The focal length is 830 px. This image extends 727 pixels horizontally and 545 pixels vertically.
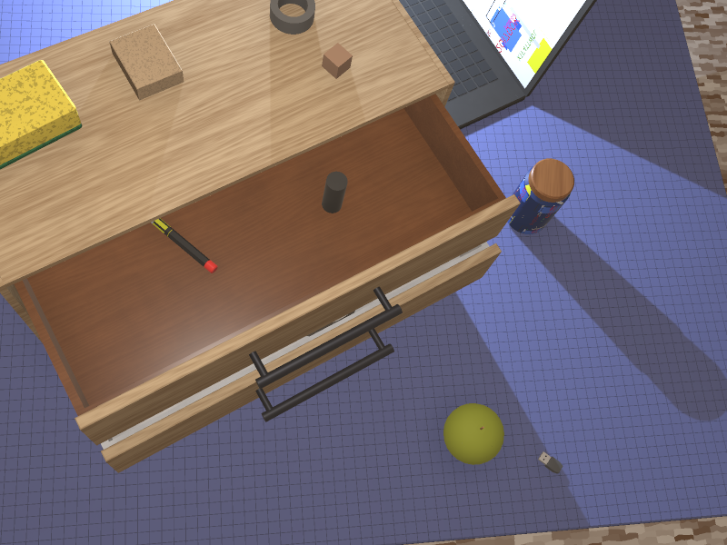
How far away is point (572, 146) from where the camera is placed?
4.107ft

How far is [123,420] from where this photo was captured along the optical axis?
77.8 cm

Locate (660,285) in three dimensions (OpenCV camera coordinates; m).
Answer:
(0.425, 0.019, 1.188)

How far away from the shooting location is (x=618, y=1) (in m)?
1.363

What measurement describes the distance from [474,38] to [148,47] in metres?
0.608

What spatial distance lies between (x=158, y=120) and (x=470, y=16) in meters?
0.644

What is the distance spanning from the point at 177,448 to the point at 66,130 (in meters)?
0.419

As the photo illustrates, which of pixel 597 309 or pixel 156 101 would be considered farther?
pixel 597 309

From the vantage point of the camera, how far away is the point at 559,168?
1.095 meters

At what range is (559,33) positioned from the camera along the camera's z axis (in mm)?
1147

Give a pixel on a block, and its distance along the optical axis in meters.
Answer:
(336, 61), 0.862 meters

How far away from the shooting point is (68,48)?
2.789 feet

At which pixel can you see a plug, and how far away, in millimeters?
[551,462], 1067 millimeters

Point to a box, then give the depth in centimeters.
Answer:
[146,62], 83.1 centimeters

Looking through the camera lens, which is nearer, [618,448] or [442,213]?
[442,213]

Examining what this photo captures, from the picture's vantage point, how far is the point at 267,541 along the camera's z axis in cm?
99.6

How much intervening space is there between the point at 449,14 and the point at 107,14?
1.695 feet

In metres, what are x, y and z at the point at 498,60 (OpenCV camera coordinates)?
(0.207, -0.326, 1.275)

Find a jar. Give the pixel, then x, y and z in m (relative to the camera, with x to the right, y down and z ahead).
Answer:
(541,195), at (0.232, -0.100, 1.083)

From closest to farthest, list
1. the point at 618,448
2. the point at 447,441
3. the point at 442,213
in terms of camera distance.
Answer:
the point at 442,213
the point at 447,441
the point at 618,448

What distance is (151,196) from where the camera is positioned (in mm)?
805
